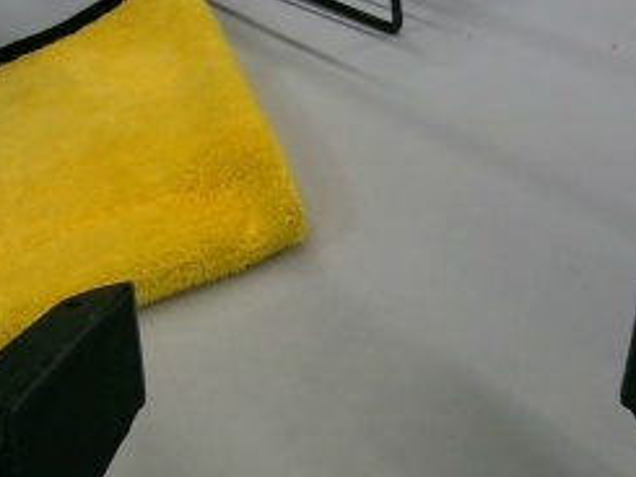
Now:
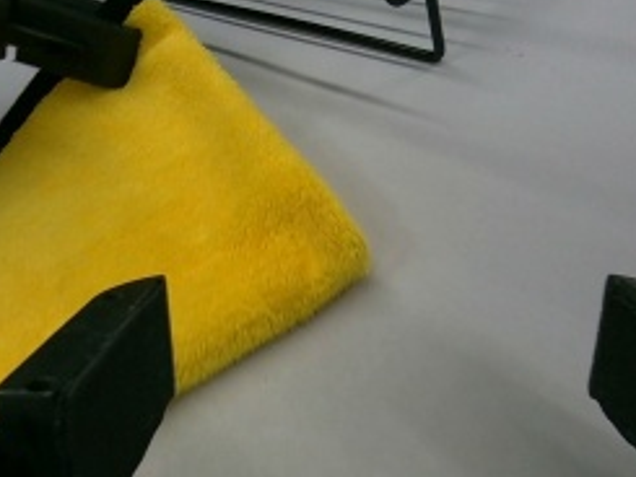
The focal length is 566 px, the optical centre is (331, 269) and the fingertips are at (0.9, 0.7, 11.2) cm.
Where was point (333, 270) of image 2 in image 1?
[267, 232]
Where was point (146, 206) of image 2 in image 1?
[112, 135]
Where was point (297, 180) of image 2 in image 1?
[255, 141]
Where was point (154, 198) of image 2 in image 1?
[121, 129]
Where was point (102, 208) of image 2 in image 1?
[73, 133]
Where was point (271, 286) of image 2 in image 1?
[209, 235]
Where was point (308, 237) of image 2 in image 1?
[253, 196]
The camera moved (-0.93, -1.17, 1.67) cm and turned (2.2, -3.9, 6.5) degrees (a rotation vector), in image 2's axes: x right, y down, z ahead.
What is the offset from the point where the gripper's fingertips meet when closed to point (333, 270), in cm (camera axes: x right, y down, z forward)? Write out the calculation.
Same point in image 1: (267, 232)
Lens distortion: small
Corrected for the turn = (267, 232) rotated by (-2.2, 3.9, -6.5) degrees = (303, 259)
Disparity in x = 303 − 333 = -30 px
Pixels from centre = 303 − 331 = -28 px
Depth = (focal length × move right − pixels from centre × move ahead) / disparity = (566 × (-0.93) − (-28) × 1.67) / (-30) = (-526.38 − (-46.76)) / (-30) = -479.62 / (-30) = 16.0 cm
Right of the camera = (x − centre x) × depth / focal length = (333 − 331) × 16.0 / 566 = 0.1 cm
Down from the camera = (y − centre y) × depth / focal length = (270 − 269) × 16.0 / 566 = 0.0 cm
From the fingertips = (right, down, depth) − fingertips = (0.1, 0.0, 16.0) − (0.9, 0.7, 11.2) = (-0.8, -0.7, 4.8) cm
Between the fingers? no
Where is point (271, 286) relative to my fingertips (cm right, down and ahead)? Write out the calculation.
Same point in image 1: (209, 235)
Lens distortion: small
Corrected for the turn = (209, 235) rotated by (-2.2, 3.9, -6.5) degrees = (247, 269)
Disparity in x = 247 − 271 = -24 px
Pixels from centre = 247 − 331 = -84 px
Depth = (focal length × move right − pixels from centre × move ahead) / disparity = (566 × (-0.93) − (-84) × 1.67) / (-24) = (-526.38 − (-140.28)) / (-24) = -386.1 / (-24) = 16.1 cm
Right of the camera = (x − centre x) × depth / focal length = (271 − 331) × 16.1 / 566 = -1.7 cm
Down from the camera = (y − centre y) × depth / focal length = (286 − 269) × 16.1 / 566 = 0.5 cm
From the fingertips = (right, down, depth) − fingertips = (-1.7, 0.5, 16.1) − (0.9, 0.7, 11.2) = (-2.6, -0.2, 4.9) cm
Between the fingers? no
